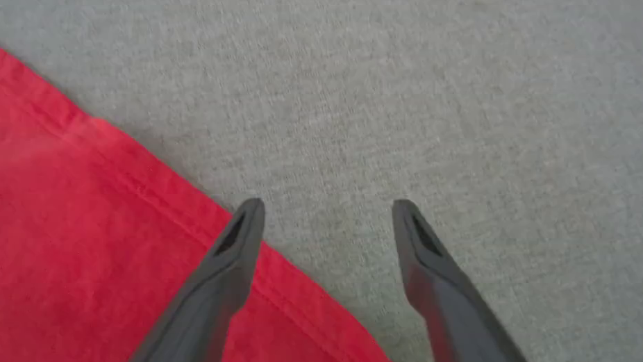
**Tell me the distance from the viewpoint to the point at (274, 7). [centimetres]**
21.9 cm, roughly.

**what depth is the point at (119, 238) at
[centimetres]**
That's 16.4 cm.

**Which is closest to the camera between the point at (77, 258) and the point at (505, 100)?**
the point at (77, 258)

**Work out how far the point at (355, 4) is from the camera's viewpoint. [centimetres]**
Its depth is about 22.1 cm.

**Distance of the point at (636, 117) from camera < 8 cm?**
No.

